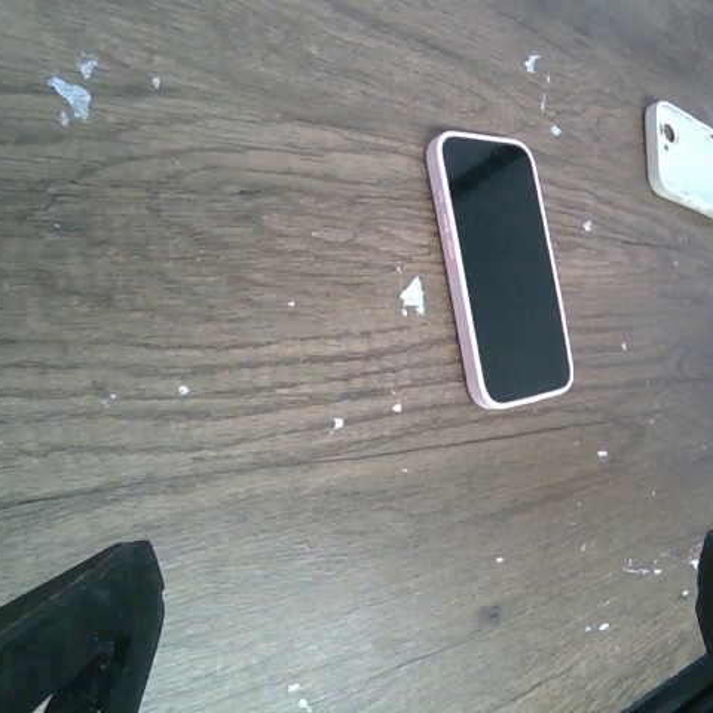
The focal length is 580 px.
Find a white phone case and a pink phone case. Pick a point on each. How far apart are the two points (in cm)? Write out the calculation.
White phone case: at (697, 170), depth ≈ 48.6 cm
Pink phone case: at (434, 155), depth ≈ 30.7 cm
Offset in the image plane ≈ 23.0 cm
Depth offset = 48.6 - 30.7 = 17.9 cm
Straight-line distance = √(offset in the image plane² + depth offset²) = √(23.0² + 17.9²) = 29.1 cm
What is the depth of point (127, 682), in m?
0.084
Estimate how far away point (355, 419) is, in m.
0.269
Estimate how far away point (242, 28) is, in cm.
25.9
